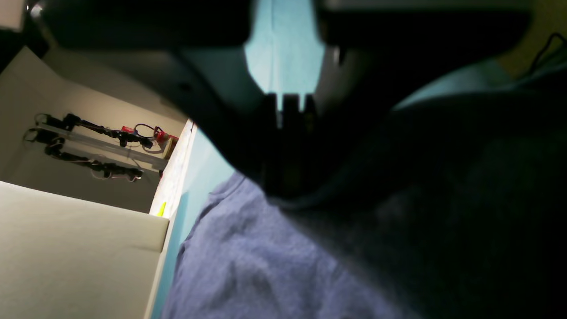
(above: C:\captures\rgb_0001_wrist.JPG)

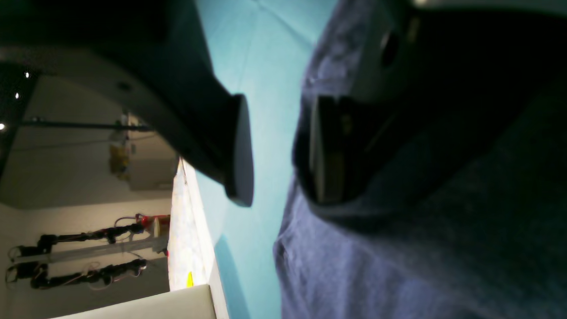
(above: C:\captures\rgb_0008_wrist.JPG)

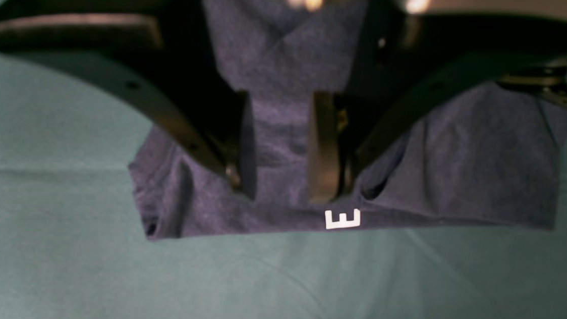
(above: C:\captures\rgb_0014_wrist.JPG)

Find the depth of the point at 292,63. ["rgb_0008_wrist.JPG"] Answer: Somewhere near 28.6 centimetres.
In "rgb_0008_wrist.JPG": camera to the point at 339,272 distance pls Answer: Around 22.3 centimetres.
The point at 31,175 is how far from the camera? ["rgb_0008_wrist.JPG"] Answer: The depth is 314.2 centimetres.
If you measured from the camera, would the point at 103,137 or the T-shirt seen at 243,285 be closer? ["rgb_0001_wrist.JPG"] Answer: the T-shirt seen at 243,285
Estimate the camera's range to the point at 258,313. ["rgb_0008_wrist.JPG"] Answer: That's 37.2 centimetres.
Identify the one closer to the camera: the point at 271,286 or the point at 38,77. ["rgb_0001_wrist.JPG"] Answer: It's the point at 271,286.
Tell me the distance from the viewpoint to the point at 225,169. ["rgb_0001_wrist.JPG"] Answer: Roughly 41.8 centimetres.
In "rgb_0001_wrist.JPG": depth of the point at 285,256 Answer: It's about 17.9 centimetres away.
